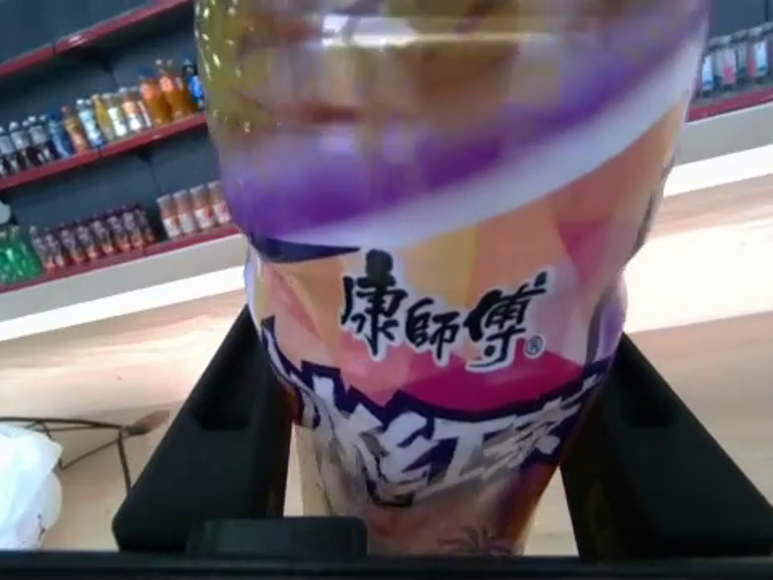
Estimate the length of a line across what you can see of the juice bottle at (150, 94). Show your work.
Physical size ≈ 19.5 cm
Opposite edges: (140, 72), (165, 123)
Apparent size = √((165 - 140)² + (123 - 72)²) = 57 px
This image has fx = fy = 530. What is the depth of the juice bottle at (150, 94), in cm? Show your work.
Distance = focal length × physical size / apparent size = 530 × 19.5 / 57 = 181.3 cm
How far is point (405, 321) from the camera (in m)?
0.065
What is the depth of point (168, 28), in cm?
200.0
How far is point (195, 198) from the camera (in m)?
2.036
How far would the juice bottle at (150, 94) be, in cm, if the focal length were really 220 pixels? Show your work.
Distance = focal length × physical size / apparent size = 220 × 19.5 / 57 = 75.3 cm
